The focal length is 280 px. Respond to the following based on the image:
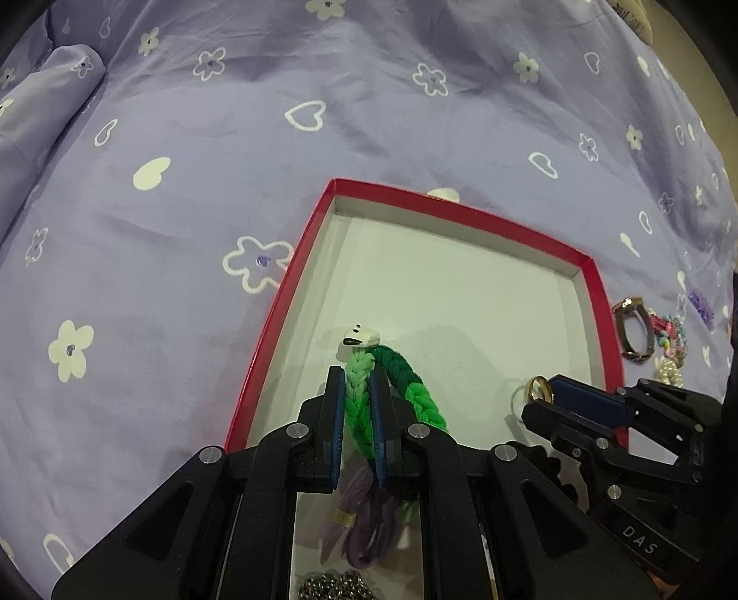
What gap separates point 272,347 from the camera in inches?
4.87

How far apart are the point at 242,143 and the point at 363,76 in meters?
0.131

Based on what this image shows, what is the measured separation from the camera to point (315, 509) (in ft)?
0.333

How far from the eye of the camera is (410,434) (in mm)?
77

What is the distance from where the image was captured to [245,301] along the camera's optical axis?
0.470 ft

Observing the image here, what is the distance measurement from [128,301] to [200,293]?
5.2cm

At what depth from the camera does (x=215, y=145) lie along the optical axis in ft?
0.621

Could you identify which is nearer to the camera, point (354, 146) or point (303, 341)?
point (303, 341)

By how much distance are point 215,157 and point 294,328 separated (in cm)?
15.8

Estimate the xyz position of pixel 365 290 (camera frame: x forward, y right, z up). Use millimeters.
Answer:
(162, 6, 8)

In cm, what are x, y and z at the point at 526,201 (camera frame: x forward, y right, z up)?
(20.6, 14.9, 8.9)

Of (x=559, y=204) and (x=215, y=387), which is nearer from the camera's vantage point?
(x=215, y=387)

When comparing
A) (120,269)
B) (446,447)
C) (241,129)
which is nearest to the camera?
(446,447)

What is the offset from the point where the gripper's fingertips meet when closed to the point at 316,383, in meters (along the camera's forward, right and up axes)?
(0.002, -0.019, -0.003)

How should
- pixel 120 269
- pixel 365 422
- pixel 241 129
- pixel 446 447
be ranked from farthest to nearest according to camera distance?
pixel 241 129 > pixel 120 269 > pixel 365 422 > pixel 446 447

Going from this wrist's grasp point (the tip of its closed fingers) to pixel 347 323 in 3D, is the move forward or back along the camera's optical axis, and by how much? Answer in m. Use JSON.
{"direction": "forward", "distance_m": 0.020}

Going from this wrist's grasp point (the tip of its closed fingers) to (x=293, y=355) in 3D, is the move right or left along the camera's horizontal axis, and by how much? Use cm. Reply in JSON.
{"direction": "left", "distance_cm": 3.0}

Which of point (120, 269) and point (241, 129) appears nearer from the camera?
point (120, 269)

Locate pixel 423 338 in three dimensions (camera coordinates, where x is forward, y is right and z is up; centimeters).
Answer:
(15.0, 3.6, -1.9)

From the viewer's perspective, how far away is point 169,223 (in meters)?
0.157

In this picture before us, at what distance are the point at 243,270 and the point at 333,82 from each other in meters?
0.198

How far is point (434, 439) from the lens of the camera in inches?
2.94

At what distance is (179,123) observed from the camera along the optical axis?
19.3cm

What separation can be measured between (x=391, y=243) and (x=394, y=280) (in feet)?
0.097

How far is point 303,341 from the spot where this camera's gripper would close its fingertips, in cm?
3.3

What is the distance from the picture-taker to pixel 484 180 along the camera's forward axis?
211 millimetres

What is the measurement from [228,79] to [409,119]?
0.191 m
